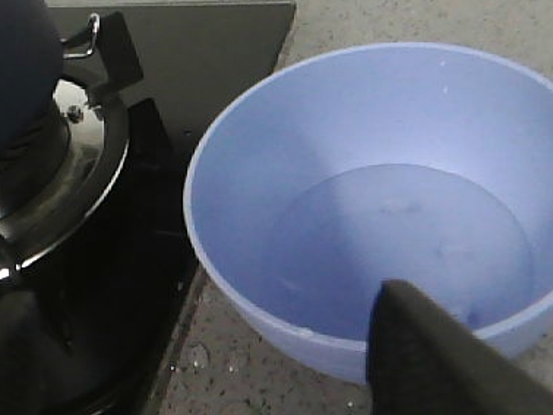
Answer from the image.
The surface at column 277, row 176 and the surface at column 518, row 341 are 13.0 cm apart.
From the camera's viewpoint, the closer of the surface at column 518, row 341 and the surface at column 128, row 263 is the surface at column 518, row 341.
The real-world distance between the surface at column 128, row 263 and the surface at column 299, row 355 is approximately 12.9 cm.
The surface at column 299, row 355 lies at roughly 24.3 cm from the camera.
Measured in 3D, the distance from the surface at column 51, row 205 to the surface at column 294, row 136 is 13.6 cm.
The camera depth at the surface at column 51, row 205 is 36.5 cm.
Looking through the camera, the surface at column 294, row 136 is about 32.2 cm away.
